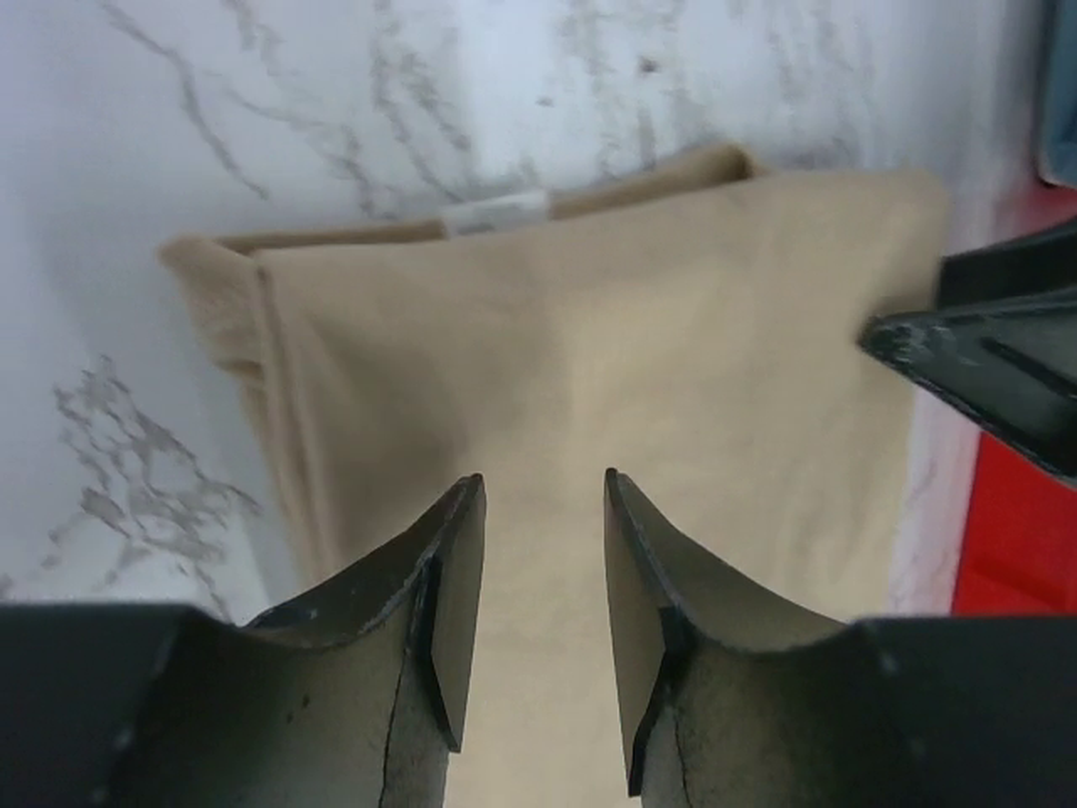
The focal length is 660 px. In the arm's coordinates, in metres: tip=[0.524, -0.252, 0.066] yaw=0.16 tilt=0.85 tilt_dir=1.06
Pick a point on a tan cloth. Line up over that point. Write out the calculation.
Tan cloth: at (663, 335)
Going straight down, the gripper lands at: (486, 461)
Error right in the image ≈ 0.055 m
Error up in the image ≈ 0.028 m
Image right, in the arm's axes = (cos(yaw), sin(yaw)) = (cos(0.16), sin(0.16)) = (0.987, 0.159)
Image up, in the arm's axes = (-sin(yaw), cos(yaw)) = (-0.159, 0.987)
Move = error right · image right + error up · image up = 0.055 · (0.987, 0.159) + 0.028 · (-0.159, 0.987) = (0.050, 0.036) m
Target = tip + move = (0.524, -0.252) + (0.050, 0.036) = (0.574, -0.216) m
Distance to move = √(0.050² + 0.036²) = 0.062 m
Lined up to begin with (within 0.02 m)? 0.062 ≥ 0.02, so no
